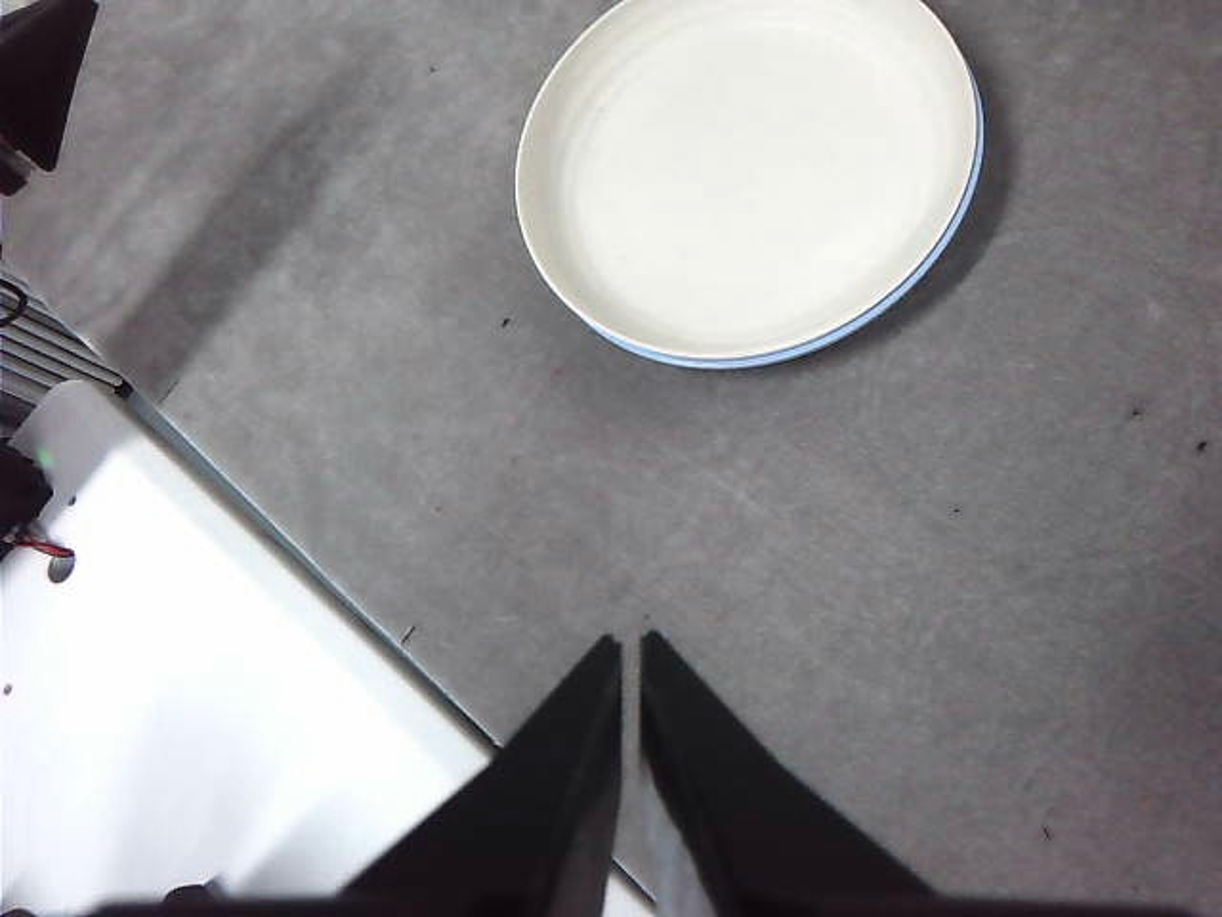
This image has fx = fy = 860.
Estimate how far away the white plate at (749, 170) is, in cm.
40.0
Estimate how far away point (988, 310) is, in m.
0.353
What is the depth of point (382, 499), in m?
0.421
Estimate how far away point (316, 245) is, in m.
0.489
